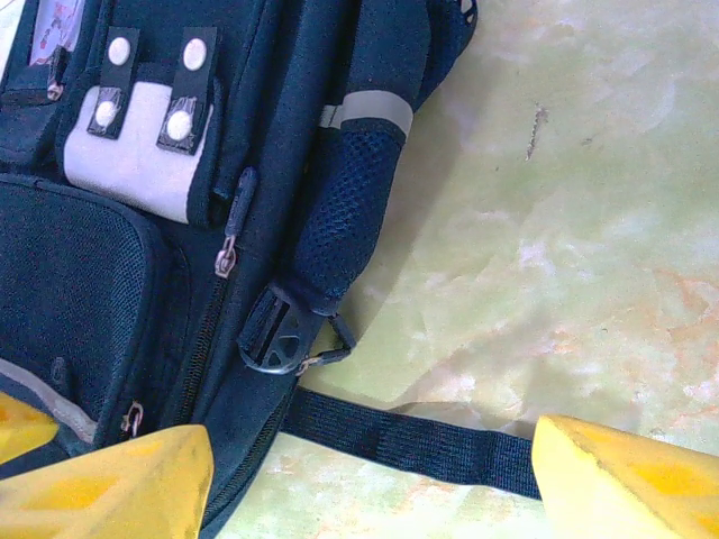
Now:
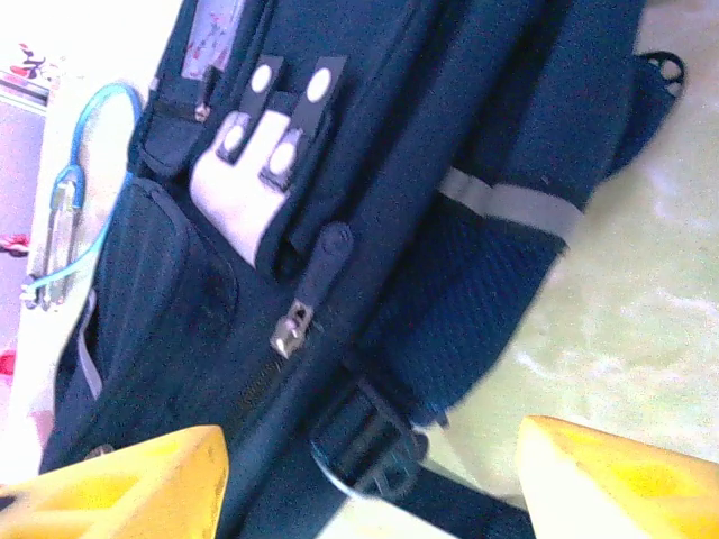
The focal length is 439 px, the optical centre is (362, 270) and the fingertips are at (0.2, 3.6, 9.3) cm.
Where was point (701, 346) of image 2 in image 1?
[502, 250]
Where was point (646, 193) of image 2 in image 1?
[453, 129]
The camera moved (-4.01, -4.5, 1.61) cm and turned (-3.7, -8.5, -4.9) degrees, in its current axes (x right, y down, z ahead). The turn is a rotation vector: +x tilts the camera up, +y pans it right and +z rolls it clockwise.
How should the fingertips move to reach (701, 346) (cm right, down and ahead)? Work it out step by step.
Same point in image 1: (502, 250)
Lens distortion: small
Corrected for the turn = (502, 250) rotated by (3.7, 8.5, 4.9) degrees = (581, 235)
Parallax in x = 581 − 701 = -120 px
Pixels from centre = 581 − 362 = 219 px
Depth = (focal length × move right − pixels from centre × move ahead) ÷ parallax = (439 × (-4.01) − 219 × 1.61) ÷ (-120) = (-1760.39 − 352.59) ÷ (-120) = -2112.98 ÷ (-120) = 17.6 cm
Right of the camera ≈ 13.8 cm
Down from the camera ≈ 3.1 cm
From the fingertips = (right, down, depth) − fingertips = (13.8, 3.1, 17.6) − (0.2, 3.6, 9.3) = (13.6, -0.5, 8.3) cm
Is that point where the fingertips would close? no
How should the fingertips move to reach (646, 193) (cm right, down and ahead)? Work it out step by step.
Same point in image 1: (453, 129)
Lens distortion: small
Corrected for the turn = (453, 129) rotated by (3.7, 8.5, 4.9) degrees = (541, 101)
Parallax in x = 541 − 646 = -105 px
Pixels from centre = 541 − 362 = 179 px
Depth = (focal length × move right − pixels from centre × move ahead) ÷ parallax = (439 × (-4.01) − 179 × 1.61) ÷ (-105) = (-1760.39 − 288.19) ÷ (-105) = -2048.58 ÷ (-105) = 19.5 cm
Right of the camera ≈ 12.8 cm
Down from the camera ≈ -3.4 cm
From the fingertips = (right, down, depth) − fingertips = (12.8, -3.4, 19.5) − (0.2, 3.6, 9.3) = (12.6, -7.0, 10.2) cm
Is that point where the fingertips would close? no
